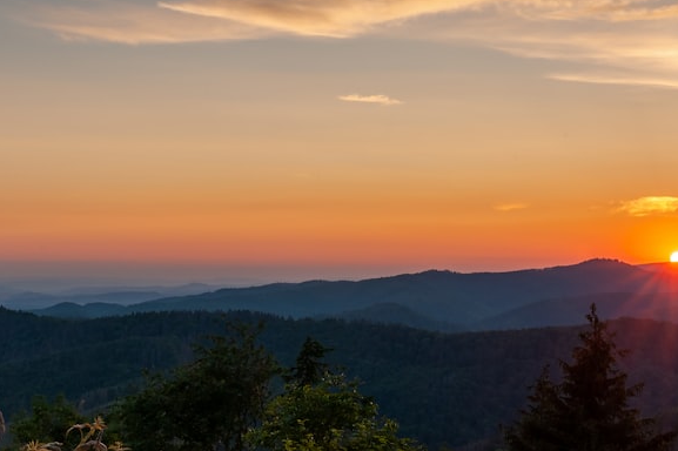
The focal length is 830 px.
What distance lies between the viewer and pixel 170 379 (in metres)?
41.4

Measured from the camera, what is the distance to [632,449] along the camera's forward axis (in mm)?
35963

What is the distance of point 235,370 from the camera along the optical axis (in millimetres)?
41697

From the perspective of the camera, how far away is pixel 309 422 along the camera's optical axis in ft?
76.0

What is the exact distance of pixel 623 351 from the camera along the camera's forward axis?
3685 cm

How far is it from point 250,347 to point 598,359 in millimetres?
16969

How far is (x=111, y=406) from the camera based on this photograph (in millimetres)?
44744

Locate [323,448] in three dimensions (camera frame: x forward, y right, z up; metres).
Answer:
(11.88, -0.23, -3.17)

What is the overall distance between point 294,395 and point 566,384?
56.7 ft

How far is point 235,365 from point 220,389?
1.72m

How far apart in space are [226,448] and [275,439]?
1860cm

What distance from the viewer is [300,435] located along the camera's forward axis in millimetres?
20075

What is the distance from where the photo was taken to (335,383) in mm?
28308

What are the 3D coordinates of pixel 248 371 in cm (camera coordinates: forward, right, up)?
(4184, -459, -740)

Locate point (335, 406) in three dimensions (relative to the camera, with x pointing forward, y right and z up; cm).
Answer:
(2391, -13, -520)

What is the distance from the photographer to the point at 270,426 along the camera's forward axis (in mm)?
23969
